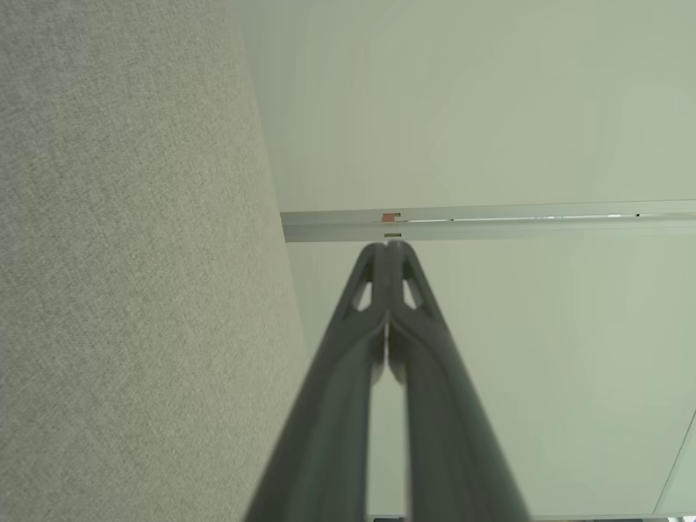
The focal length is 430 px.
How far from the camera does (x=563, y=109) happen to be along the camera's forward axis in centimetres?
66.0

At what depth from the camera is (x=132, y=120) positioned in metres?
0.226

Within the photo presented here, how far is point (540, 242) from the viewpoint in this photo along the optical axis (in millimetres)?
786

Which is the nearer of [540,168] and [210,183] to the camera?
[210,183]

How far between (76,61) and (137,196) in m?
0.070

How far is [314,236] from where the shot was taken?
862mm

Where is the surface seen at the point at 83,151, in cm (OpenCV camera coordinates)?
(-12.0, -5.0, 19.5)

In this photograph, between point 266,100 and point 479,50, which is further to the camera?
point 266,100

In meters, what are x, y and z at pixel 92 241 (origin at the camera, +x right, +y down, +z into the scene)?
(-0.118, -0.009, 0.202)

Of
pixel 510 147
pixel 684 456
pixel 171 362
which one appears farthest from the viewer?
pixel 684 456

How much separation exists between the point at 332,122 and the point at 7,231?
2.068 ft

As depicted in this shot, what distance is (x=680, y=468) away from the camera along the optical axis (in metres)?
1.017

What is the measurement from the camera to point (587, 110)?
0.654m

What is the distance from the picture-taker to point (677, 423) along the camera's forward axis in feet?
3.117

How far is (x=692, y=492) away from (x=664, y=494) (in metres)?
0.067

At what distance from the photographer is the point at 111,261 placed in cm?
21.4

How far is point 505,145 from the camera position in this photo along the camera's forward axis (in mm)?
708

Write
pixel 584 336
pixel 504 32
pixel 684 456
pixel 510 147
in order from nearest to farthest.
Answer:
pixel 504 32 < pixel 510 147 < pixel 584 336 < pixel 684 456

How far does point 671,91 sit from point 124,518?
0.835 meters

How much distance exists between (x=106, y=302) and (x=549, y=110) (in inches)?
27.19

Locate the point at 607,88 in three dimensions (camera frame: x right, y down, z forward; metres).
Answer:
(0.412, -0.274, 0.631)

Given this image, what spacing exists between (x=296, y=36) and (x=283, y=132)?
163 mm
